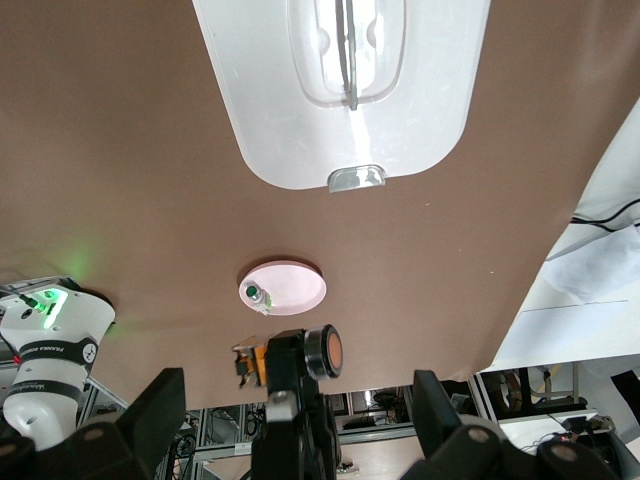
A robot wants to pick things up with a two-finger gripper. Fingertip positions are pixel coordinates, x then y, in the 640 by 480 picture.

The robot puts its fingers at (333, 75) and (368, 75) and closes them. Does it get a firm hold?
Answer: Yes

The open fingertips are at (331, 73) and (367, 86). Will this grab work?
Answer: Yes

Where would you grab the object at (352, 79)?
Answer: [[335, 75], [367, 71]]

